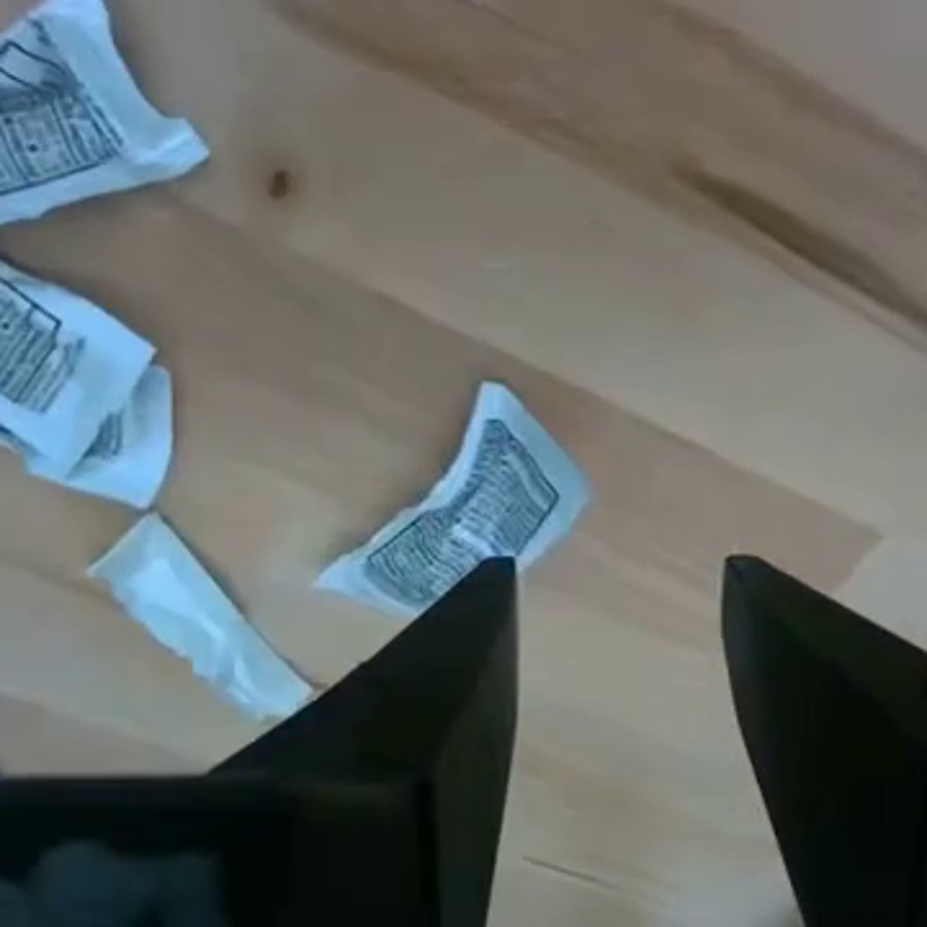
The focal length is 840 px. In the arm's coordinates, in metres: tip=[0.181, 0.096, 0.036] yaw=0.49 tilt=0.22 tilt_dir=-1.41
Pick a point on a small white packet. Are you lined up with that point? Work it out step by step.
Small white packet: at (166, 590)
Going straight down, the gripper lands at: (640, 424)
Gap right in the image: about -0.095 m
Gap up in the image: about -0.040 m
Image right, in the arm's axes = (cos(yaw), sin(yaw)) = (cos(0.49), sin(0.49)) = (0.882, 0.471)
Image up, in the arm's axes = (-sin(yaw), cos(yaw)) = (-0.471, 0.882)
Move = gap right * image right + gap up * image up = -0.095 * (0.882, 0.471) + (-0.040) * (-0.471, 0.882) = (-0.065, -0.080) m
Target = tip + move = (0.181, 0.096) + (-0.065, -0.080) = (0.116, 0.016) m
Distance to move = sqrt((-0.065)^2 + (-0.080)^2) = 0.103 m
Lined up (within 0.02 m)? 0.103 >= 0.02, so no
